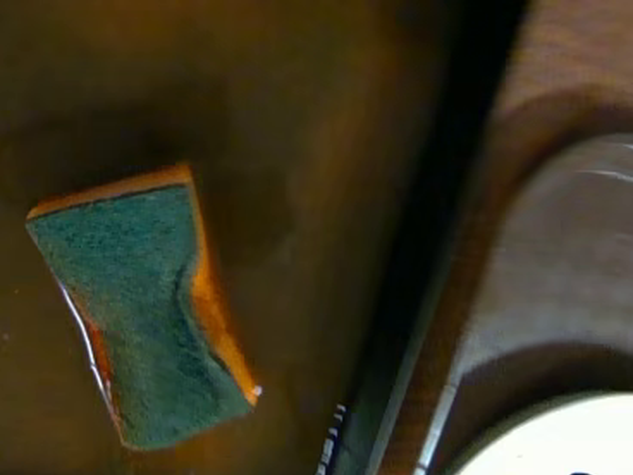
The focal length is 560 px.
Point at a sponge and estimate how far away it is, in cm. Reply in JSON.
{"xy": [119, 233], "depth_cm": 18.4}
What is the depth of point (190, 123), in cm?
20.2
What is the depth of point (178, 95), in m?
0.199
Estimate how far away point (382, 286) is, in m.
0.233
